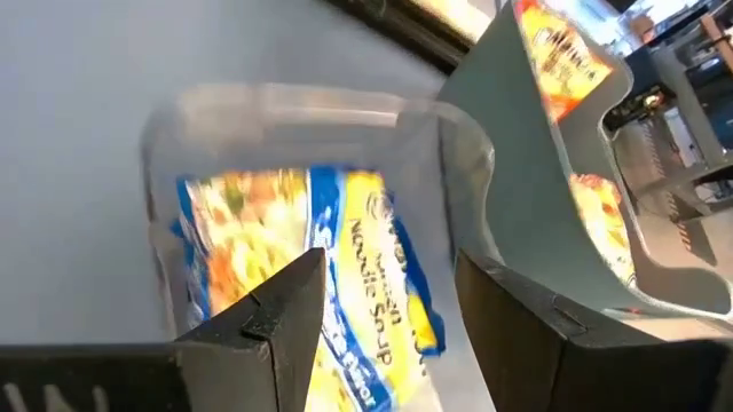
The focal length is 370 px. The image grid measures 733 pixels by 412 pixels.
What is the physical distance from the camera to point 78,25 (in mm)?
223

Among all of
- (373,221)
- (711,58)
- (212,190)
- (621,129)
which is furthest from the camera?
(621,129)

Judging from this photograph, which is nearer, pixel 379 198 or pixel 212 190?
pixel 212 190

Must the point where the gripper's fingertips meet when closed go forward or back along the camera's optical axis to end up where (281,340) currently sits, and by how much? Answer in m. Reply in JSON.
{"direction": "back", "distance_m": 0.044}

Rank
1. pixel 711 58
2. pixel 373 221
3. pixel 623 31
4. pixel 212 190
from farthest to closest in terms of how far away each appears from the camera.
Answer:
1. pixel 623 31
2. pixel 711 58
3. pixel 373 221
4. pixel 212 190

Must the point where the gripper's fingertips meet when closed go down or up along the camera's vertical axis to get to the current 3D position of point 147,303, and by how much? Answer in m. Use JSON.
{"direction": "down", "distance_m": 0.030}

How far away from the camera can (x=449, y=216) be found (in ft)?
1.037

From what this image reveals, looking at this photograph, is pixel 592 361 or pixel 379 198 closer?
pixel 592 361

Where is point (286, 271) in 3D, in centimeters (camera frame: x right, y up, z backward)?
(-1.9, -1.6, -8.8)

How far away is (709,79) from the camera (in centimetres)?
260.6

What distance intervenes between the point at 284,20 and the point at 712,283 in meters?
0.399

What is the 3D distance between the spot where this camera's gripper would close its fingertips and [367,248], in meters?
0.076

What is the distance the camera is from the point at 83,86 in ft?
0.686

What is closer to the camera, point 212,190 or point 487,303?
point 487,303

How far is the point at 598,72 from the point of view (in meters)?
0.364

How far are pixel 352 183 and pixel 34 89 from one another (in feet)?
0.573

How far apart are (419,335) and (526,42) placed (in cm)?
21.9

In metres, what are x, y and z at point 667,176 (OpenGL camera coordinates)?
(2.248, 0.211, -2.768)

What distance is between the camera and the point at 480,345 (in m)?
0.091

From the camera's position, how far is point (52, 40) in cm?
21.1

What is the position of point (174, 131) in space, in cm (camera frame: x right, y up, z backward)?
(-6.3, 2.4, -12.3)

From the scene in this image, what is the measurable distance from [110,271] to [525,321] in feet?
0.620

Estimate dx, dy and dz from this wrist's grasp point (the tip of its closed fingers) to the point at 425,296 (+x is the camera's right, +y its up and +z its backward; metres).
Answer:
(0.026, -0.038, -0.121)

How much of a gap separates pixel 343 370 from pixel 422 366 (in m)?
0.045

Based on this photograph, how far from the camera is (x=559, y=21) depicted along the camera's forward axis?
0.327 m

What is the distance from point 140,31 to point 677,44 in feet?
12.164

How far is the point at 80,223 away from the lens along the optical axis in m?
0.181
